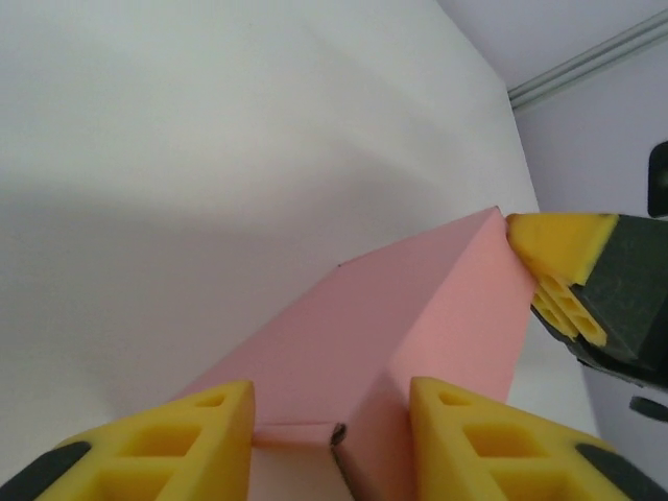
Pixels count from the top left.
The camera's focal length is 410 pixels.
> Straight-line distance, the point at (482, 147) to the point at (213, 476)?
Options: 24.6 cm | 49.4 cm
49.4 cm
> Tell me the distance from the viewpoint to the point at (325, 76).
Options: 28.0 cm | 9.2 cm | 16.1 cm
28.0 cm
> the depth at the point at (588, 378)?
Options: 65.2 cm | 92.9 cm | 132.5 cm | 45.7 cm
65.2 cm
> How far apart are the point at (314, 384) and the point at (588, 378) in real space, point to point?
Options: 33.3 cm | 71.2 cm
71.2 cm
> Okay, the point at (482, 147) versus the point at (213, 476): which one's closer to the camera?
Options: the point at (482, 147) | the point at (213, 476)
the point at (213, 476)
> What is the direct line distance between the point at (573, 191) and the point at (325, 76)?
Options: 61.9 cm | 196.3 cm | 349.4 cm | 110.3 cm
61.9 cm
